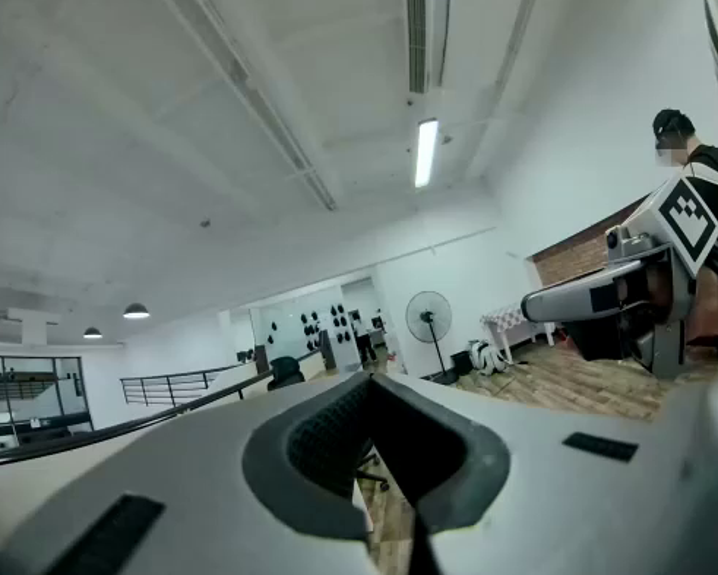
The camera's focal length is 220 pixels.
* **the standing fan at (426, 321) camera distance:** 345.0 cm.
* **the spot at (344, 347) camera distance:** 564.0 cm.
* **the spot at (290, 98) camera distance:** 165.7 cm.
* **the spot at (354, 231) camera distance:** 398.5 cm.
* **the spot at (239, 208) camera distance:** 343.0 cm.
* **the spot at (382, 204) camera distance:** 398.5 cm.
